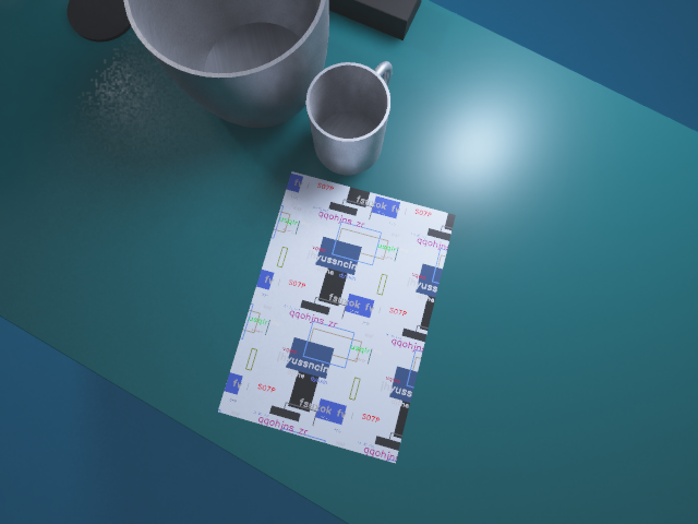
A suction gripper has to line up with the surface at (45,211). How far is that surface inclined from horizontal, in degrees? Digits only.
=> 0
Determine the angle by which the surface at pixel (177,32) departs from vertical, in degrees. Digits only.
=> 11
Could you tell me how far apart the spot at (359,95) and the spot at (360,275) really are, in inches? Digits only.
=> 8
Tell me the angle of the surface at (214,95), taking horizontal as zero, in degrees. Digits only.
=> 88
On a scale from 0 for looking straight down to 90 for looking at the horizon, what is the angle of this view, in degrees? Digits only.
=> 7
